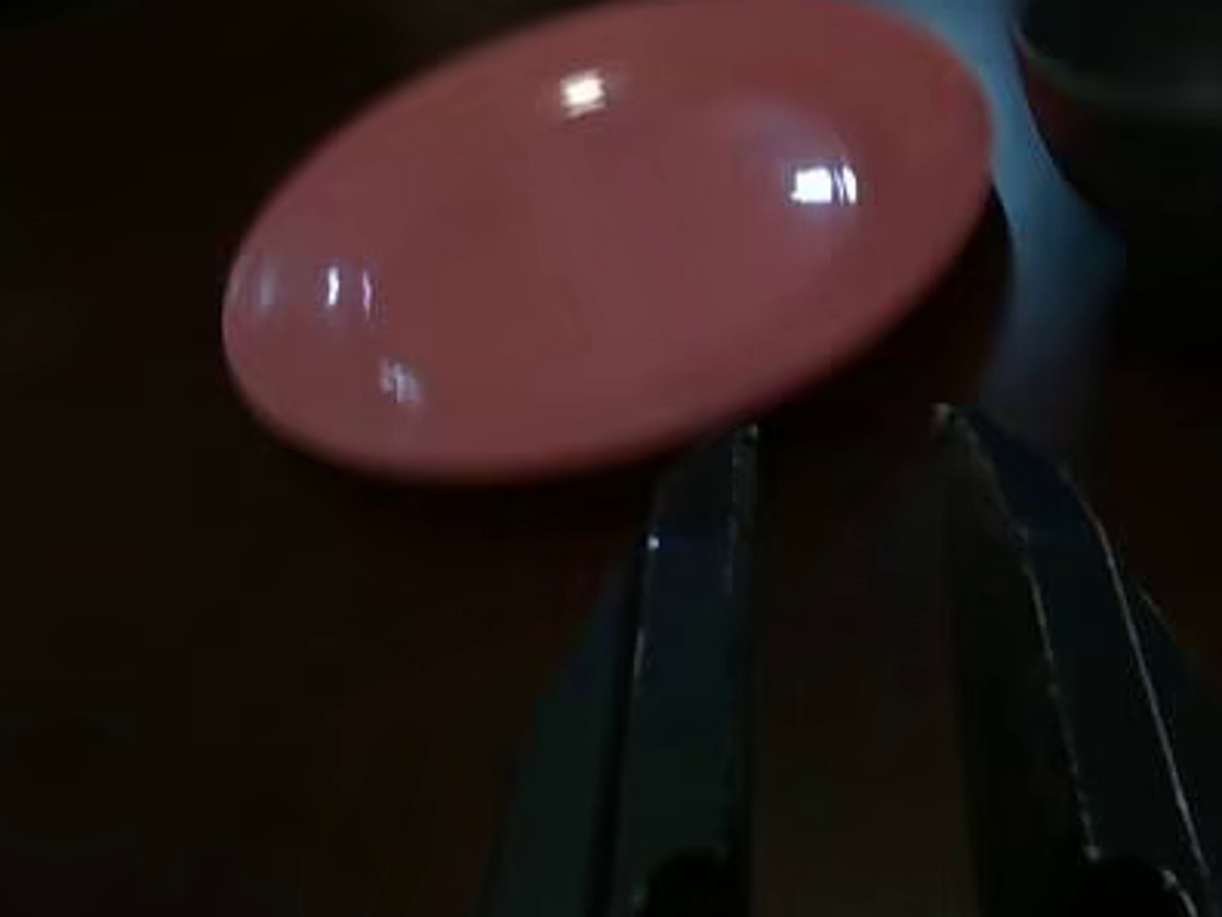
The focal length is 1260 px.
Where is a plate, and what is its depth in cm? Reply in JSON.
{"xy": [811, 143], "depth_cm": 35.2}
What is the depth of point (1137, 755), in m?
0.07
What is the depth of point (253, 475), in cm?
31.1
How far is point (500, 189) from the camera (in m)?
0.38
